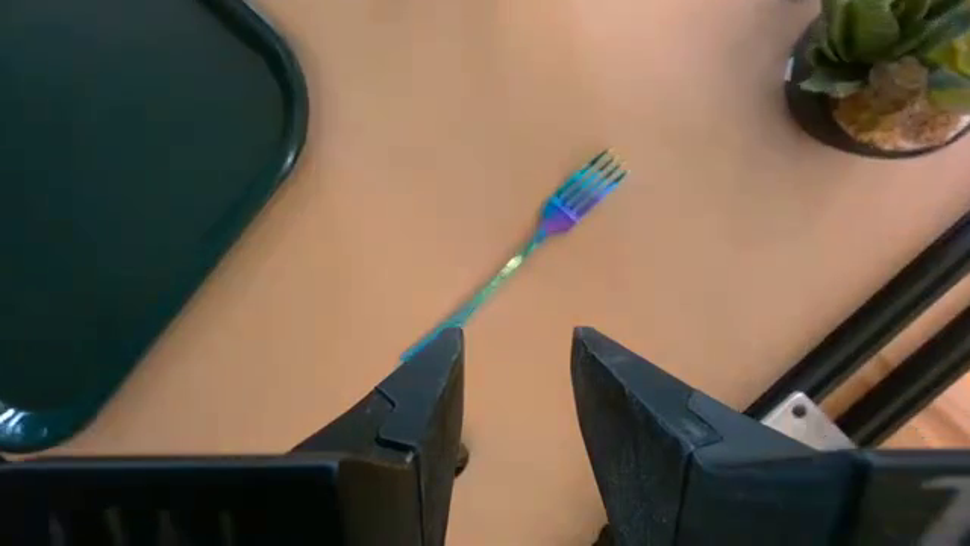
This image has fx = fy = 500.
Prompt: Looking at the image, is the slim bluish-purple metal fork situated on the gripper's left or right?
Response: right

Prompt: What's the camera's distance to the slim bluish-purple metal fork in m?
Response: 0.338

